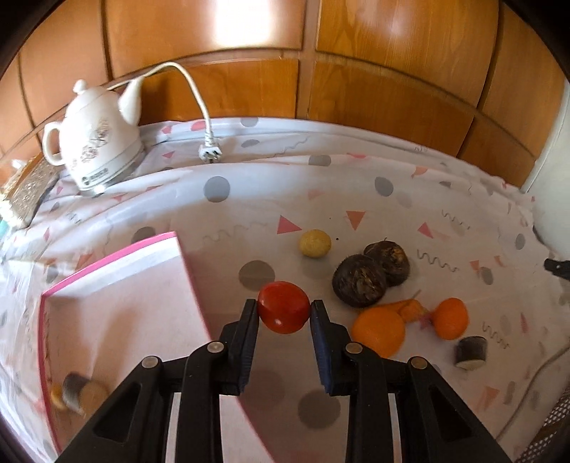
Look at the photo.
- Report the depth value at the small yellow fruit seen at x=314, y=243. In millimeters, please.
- Roughly 190 millimeters.
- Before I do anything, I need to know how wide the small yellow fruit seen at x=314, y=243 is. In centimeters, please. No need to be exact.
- Roughly 3 centimeters.
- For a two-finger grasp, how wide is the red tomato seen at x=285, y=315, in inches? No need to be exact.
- Roughly 1 inch.
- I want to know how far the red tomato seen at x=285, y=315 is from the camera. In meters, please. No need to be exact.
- Roughly 0.10 meters.
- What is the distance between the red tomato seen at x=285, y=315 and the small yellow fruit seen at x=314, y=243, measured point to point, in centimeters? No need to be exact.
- Roughly 10 centimeters.
